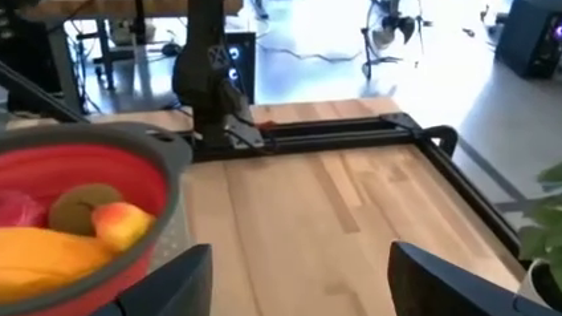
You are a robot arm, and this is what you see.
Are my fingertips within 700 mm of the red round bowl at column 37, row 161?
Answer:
yes
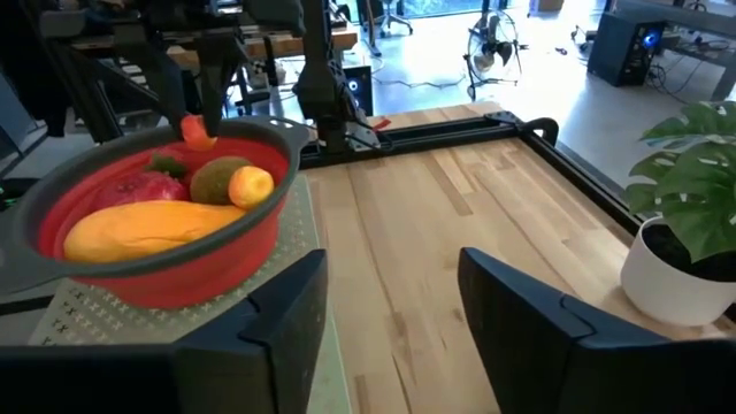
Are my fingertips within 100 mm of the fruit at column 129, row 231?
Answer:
no
